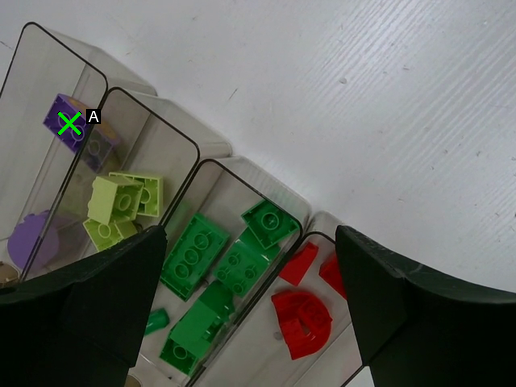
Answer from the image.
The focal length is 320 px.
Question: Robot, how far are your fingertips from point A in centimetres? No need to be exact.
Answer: About 21 centimetres

